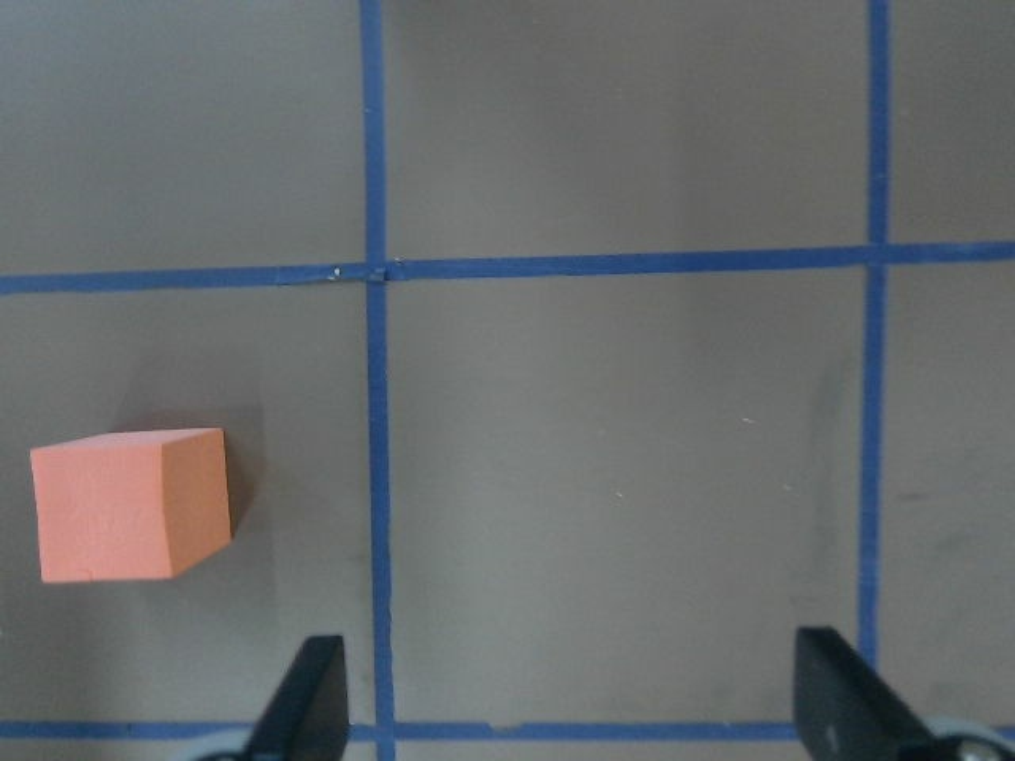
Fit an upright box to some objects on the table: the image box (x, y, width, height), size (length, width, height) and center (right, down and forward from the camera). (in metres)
- orange cube: [30, 428, 202, 154], [0.062, 0.062, 0.060], [-0.173, 0.054, 0.349] m

